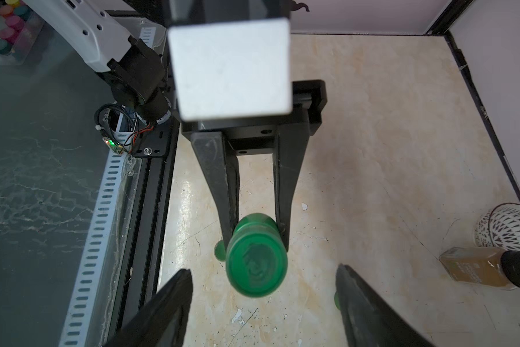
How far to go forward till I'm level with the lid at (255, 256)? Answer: 0.9 centimetres
